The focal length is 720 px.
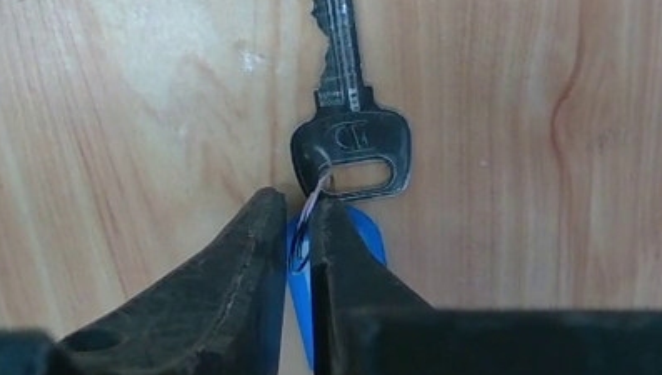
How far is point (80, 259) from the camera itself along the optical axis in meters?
0.159

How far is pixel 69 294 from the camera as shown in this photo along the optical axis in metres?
0.163

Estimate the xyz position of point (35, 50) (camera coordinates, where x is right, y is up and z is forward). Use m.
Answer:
(-0.058, 0.027, 0.139)

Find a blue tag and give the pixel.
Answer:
(362, 230)

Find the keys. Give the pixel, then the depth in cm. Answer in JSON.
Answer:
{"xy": [346, 89], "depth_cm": 14.1}

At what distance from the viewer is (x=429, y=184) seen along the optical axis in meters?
0.151

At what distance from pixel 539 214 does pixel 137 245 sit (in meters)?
0.087

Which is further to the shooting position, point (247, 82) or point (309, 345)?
point (309, 345)

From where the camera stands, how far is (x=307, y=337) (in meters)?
0.166

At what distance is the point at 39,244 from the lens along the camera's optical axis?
0.158 meters

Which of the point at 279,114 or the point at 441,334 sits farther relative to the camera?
the point at 279,114

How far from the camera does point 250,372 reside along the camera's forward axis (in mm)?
103

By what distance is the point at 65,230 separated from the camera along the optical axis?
156mm

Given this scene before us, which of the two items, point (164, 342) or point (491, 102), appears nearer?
point (164, 342)

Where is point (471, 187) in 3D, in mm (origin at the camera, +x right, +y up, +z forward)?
(29, 0, 151)

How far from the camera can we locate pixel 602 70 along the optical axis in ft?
0.459

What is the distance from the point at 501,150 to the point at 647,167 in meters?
0.031

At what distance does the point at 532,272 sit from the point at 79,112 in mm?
103

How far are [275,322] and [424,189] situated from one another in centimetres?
4.1
